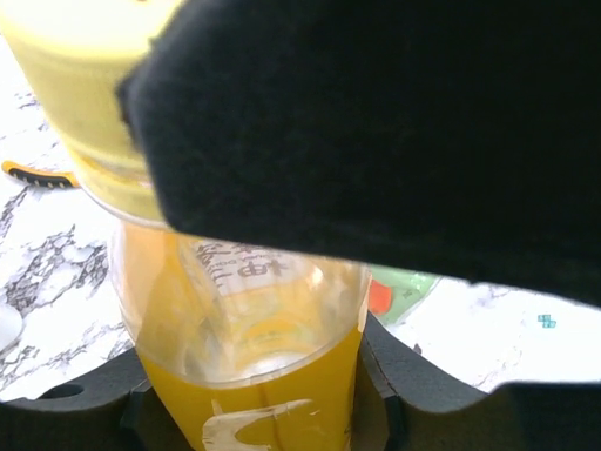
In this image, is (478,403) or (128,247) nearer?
(478,403)

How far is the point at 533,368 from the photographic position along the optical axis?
39.6cm

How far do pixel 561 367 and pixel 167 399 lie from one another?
1.373 ft

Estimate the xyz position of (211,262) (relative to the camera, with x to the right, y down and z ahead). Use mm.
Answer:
(-13, 5, 67)

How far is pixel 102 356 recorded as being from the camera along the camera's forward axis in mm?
356

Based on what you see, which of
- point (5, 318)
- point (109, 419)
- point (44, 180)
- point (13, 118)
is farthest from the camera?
point (13, 118)

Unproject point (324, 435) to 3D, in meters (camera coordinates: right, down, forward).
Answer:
(0.005, 0.045, 0.095)

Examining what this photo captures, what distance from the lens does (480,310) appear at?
1.344 ft

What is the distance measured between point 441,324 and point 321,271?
1.169 ft

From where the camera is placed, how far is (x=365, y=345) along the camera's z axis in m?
0.101

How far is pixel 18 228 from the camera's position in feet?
1.263

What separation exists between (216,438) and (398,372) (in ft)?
0.126

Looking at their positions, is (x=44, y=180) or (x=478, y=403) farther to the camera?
(x=44, y=180)

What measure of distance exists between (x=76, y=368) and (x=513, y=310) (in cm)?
37.5

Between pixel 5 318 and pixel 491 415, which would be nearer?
pixel 491 415

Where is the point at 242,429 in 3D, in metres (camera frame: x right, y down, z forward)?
(-0.011, 0.039, 0.086)

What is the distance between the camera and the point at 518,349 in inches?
15.78

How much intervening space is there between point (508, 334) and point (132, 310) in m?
0.402

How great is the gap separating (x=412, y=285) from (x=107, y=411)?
288mm

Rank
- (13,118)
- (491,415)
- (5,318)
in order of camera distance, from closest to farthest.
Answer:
(491,415) → (5,318) → (13,118)

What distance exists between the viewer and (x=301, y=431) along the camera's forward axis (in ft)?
0.296

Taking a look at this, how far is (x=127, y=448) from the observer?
0.223ft

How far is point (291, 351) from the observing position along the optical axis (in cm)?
7.8
